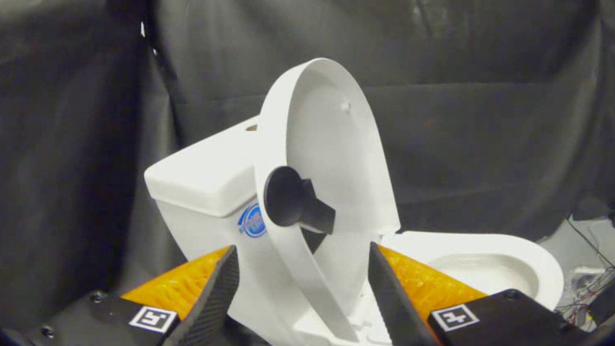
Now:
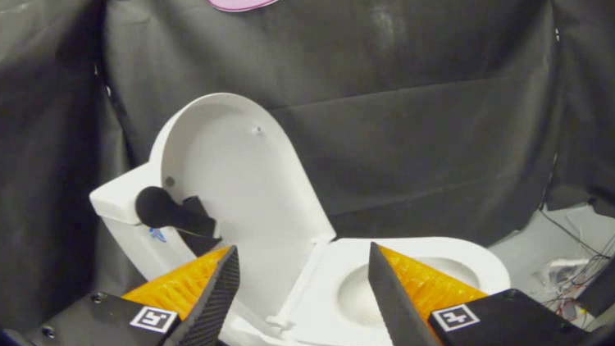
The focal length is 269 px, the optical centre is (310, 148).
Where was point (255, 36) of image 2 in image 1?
[327, 10]
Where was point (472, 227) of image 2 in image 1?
[511, 228]
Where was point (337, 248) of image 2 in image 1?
[402, 240]
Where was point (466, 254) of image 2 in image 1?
[526, 252]
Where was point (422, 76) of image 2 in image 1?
[489, 72]
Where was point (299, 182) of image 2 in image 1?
[375, 168]
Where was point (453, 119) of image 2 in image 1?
[511, 118]
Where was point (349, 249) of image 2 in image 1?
[416, 242]
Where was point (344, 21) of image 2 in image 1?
[423, 7]
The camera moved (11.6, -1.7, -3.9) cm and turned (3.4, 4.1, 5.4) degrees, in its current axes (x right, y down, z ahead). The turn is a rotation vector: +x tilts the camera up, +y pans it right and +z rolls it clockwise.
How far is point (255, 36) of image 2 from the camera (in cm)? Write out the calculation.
Same point in image 1: (327, 10)
Lens distortion: too large to triangulate
Depth by eye ≈ 64.4 cm
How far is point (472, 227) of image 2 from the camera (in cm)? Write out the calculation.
Same point in image 1: (511, 228)
Lens distortion: too large to triangulate
Depth by eye ≈ 78.7 cm
